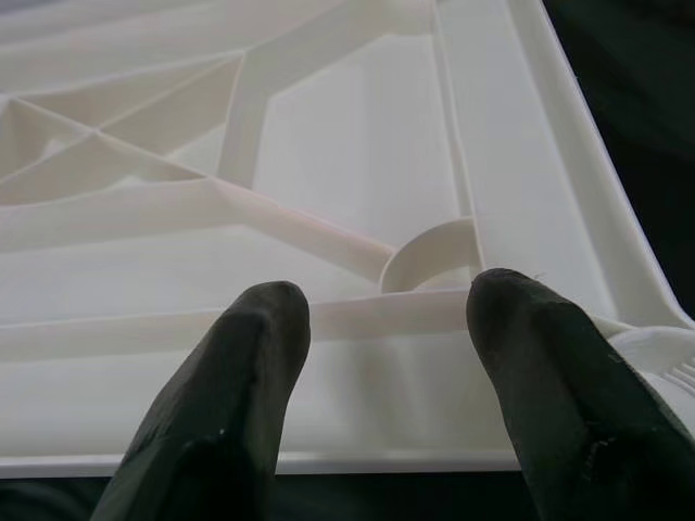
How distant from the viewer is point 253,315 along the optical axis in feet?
0.245

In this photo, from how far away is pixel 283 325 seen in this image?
86 mm

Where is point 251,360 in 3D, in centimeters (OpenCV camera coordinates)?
(-1.5, 1.5, 6.7)

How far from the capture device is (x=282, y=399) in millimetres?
84

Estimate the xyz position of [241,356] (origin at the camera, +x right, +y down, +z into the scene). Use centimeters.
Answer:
(-1.6, 1.5, 6.6)

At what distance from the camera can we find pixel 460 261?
0.144m

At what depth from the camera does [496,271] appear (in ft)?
0.310

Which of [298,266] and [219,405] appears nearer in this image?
[219,405]

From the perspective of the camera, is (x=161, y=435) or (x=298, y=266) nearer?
(x=161, y=435)

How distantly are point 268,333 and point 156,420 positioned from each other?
22 mm

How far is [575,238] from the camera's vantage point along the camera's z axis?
0.431ft

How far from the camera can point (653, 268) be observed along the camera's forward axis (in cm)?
11.2

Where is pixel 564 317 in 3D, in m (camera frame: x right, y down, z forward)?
(0.035, 0.009, 0.071)

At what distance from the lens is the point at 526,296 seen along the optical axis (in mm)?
79

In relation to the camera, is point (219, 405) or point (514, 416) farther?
point (514, 416)

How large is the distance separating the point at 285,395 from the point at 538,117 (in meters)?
0.132

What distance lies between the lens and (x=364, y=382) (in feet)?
0.439

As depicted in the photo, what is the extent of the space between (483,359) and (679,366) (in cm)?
4.9

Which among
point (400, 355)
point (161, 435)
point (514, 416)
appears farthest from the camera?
point (400, 355)

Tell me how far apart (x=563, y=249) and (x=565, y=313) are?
0.065 metres

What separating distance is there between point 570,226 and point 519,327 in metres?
0.070

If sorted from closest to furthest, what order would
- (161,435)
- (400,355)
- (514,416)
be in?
(161,435) < (514,416) < (400,355)

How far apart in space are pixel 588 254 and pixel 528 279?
5.2cm
